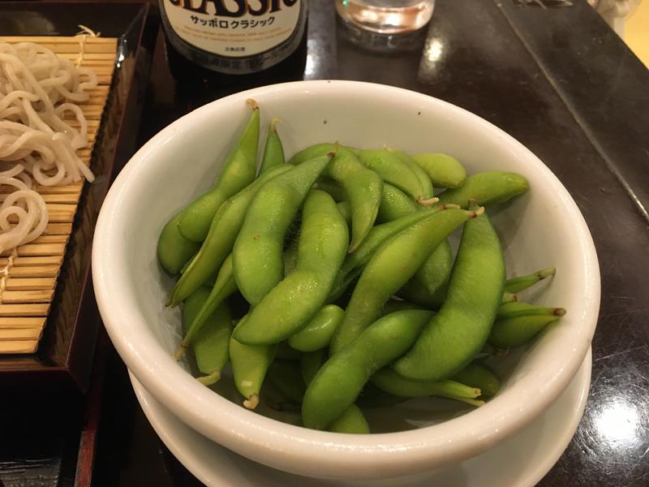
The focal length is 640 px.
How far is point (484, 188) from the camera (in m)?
0.16
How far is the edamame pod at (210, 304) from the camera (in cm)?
13.8
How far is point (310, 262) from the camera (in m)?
0.13
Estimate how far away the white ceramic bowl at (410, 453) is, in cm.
14.3
